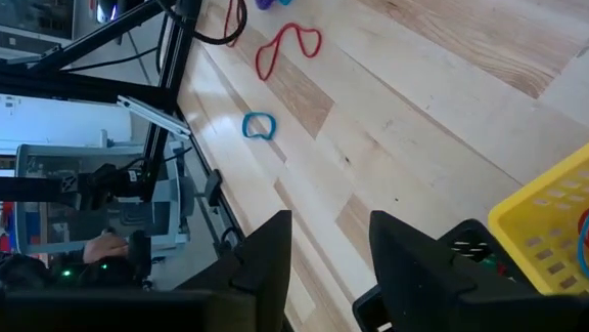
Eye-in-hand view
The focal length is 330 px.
- Distance to the spot at pixel <84, 95> exceeds distance to the spot at pixel <424, 97> by how much?
A: 131 centimetres B: 18 centimetres C: 34 centimetres D: 67 centimetres
- C
